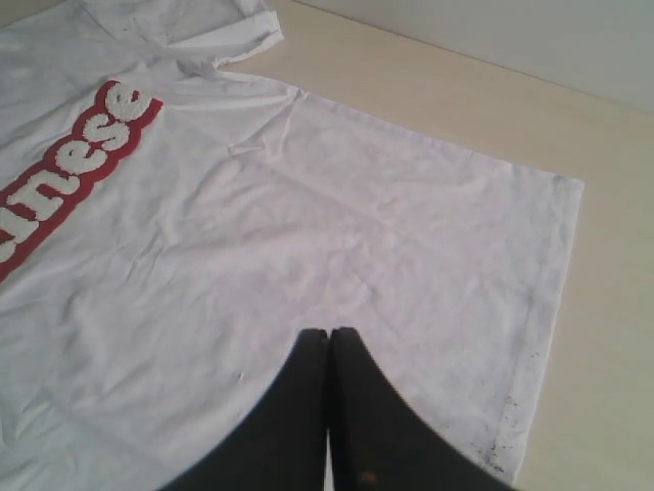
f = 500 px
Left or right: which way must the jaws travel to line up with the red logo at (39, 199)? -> Compared with the jaws, the red logo is off to the left.
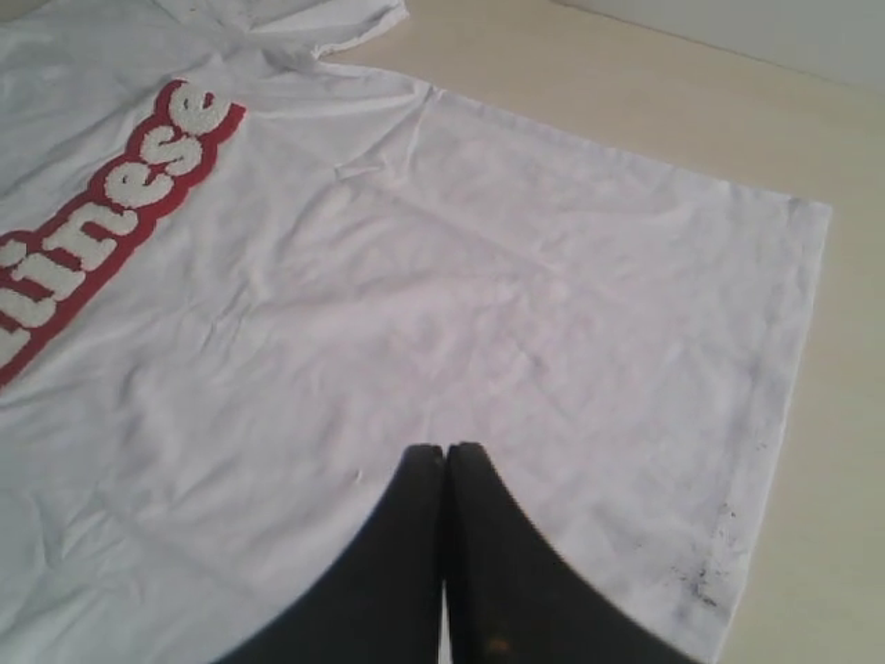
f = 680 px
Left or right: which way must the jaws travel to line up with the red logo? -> Compared with the jaws, the red logo is off to the left.
